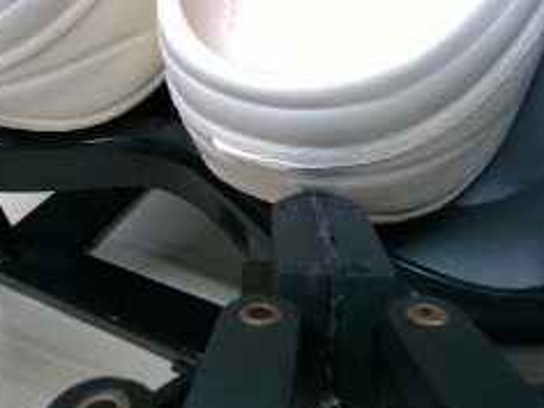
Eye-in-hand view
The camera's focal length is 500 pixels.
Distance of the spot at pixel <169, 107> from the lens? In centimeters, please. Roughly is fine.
16
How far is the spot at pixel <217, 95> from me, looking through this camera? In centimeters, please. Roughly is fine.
11
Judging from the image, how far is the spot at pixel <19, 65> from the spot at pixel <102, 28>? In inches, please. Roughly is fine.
1
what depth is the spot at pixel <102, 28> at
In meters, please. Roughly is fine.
0.14
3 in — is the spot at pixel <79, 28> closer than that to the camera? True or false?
false
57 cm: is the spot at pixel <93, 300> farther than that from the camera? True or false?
false
